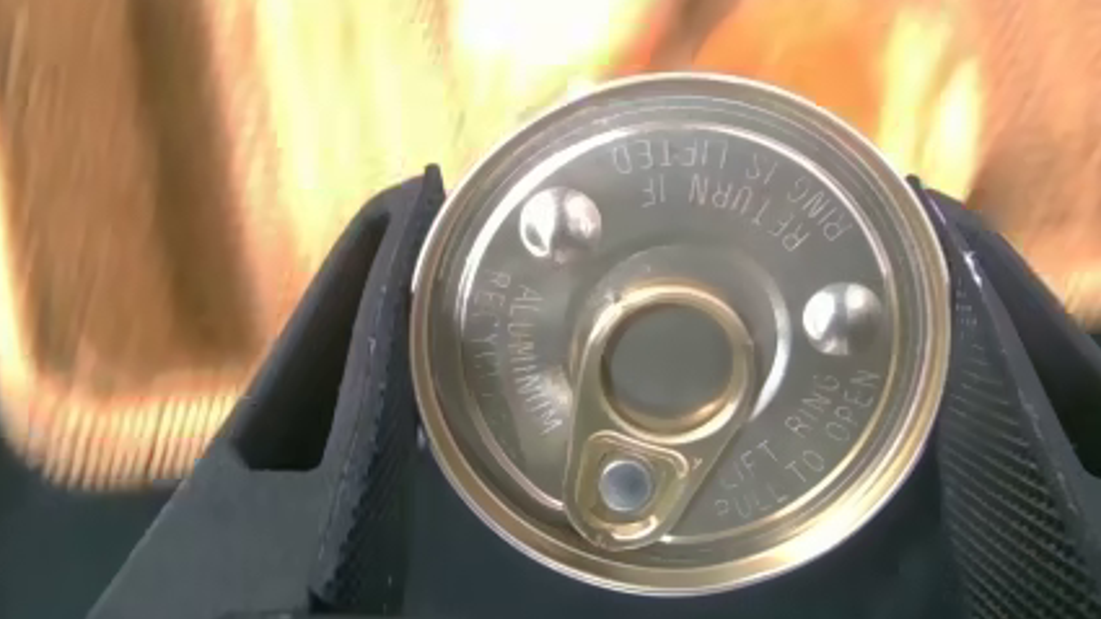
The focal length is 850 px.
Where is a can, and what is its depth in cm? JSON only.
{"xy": [680, 332], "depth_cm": 11.0}
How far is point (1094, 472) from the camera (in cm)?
9.3
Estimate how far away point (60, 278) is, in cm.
20.4
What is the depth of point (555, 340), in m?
0.112
